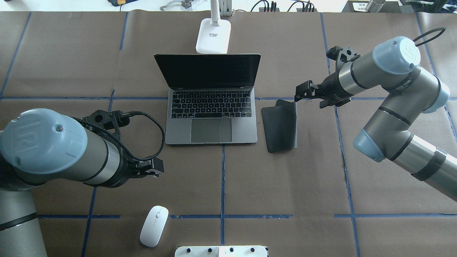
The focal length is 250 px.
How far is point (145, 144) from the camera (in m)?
0.833
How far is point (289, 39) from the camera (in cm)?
98.9
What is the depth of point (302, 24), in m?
1.023
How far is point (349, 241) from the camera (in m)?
0.735
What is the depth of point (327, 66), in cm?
94.7
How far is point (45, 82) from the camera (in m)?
0.915
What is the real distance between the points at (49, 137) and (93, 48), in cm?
82.5
